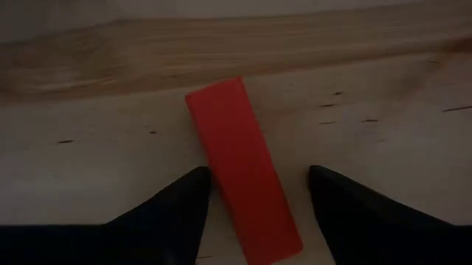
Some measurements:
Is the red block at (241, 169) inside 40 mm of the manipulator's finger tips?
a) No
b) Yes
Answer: b
